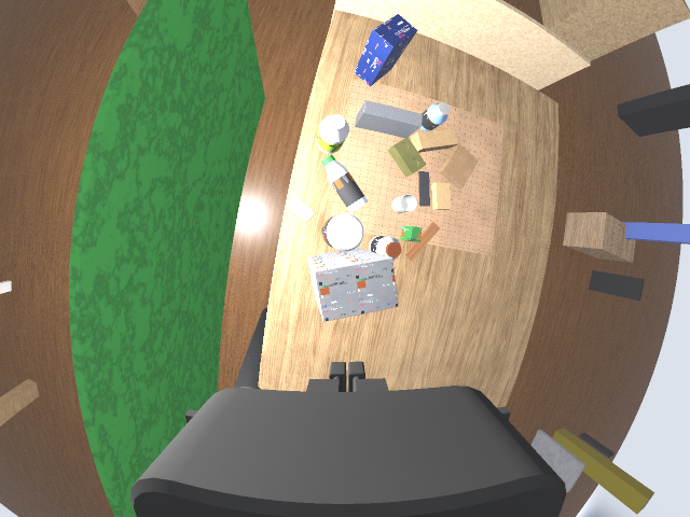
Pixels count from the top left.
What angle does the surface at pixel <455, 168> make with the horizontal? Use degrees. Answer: around 0°
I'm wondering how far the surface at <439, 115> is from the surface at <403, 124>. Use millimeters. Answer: around 93mm
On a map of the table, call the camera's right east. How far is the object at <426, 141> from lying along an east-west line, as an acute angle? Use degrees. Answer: around 14°
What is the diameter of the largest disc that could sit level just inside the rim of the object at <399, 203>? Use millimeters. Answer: around 37mm
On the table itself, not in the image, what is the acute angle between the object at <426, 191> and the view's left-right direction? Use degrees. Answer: around 89°
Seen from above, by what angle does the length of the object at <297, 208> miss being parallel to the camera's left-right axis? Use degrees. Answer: around 43°
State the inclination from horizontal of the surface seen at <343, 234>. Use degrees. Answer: around 0°
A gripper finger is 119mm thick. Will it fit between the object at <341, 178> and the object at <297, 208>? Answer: no
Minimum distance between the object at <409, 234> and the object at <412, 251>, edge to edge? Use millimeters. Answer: around 13mm
